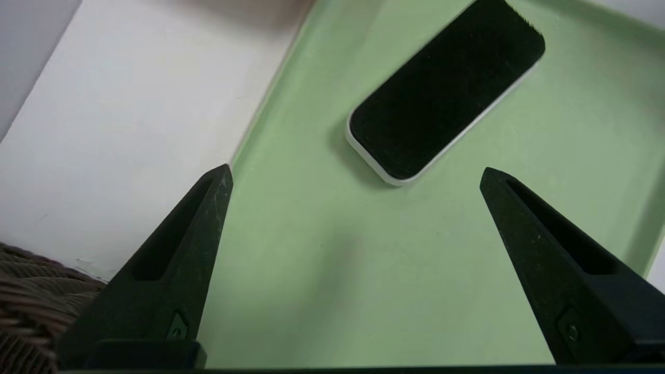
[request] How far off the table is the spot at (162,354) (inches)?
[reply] Around 6.8 in.
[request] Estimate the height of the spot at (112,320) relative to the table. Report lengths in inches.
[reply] Around 6.6 in.
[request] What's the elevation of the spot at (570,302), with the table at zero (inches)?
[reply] Around 5.8 in.
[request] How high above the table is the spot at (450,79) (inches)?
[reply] Around 1.2 in.
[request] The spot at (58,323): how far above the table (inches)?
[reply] Around 4.2 in.
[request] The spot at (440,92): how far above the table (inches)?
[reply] Around 1.2 in.
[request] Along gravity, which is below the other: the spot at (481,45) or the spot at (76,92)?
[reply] The spot at (76,92).
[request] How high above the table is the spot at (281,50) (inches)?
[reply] Around 0.0 in.
